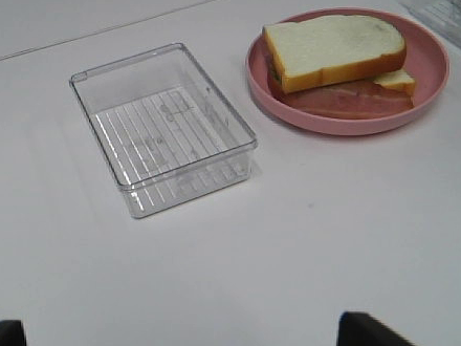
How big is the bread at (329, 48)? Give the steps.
Real span ≈ 13.4 cm
Endpoints: (272, 60), (402, 35)
Apparent span = √((402 − 272)² + (60 − 35)²) = 132 px
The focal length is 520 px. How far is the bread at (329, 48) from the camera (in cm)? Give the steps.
Distance = focal length × real span / apparent span = 520 × 13.4 / 132 = 52.8 cm
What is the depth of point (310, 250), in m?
0.437
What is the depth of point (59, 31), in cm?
71.1
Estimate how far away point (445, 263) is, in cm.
41.7
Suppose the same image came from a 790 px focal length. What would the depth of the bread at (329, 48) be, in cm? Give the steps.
Distance = focal length × real span / apparent span = 790 × 13.4 / 132 = 80.2 cm
